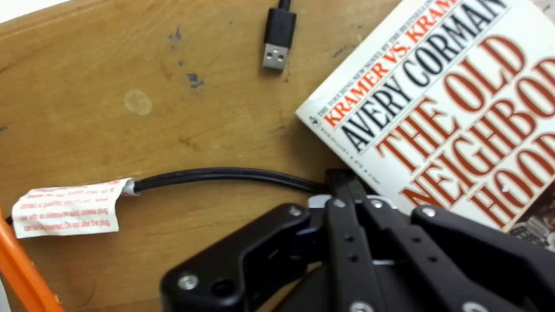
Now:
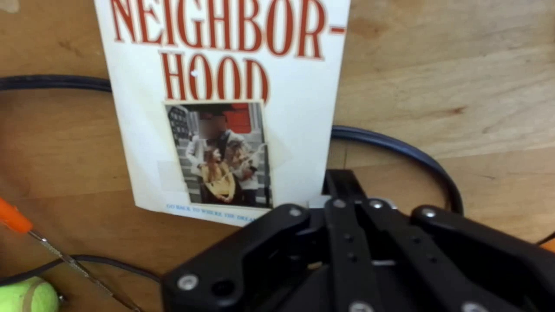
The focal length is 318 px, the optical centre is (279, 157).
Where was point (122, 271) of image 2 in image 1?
out of view
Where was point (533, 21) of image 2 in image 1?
out of view
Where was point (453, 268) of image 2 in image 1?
on the gripper
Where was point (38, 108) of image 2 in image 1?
[136, 202]
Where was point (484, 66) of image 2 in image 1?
out of view
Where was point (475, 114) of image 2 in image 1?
out of view
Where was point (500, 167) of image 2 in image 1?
out of view
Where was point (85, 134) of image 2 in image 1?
[178, 227]
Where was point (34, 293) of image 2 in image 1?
out of view
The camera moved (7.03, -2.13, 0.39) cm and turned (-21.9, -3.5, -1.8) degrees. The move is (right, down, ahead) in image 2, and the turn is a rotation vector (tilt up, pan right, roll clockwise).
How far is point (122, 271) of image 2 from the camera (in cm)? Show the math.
In image 1: out of view, so can't triangulate
Depth by eye: about 26.4 cm
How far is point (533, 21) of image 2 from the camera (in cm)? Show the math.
In image 1: out of view, so can't triangulate
Depth by eye: about 13.0 cm
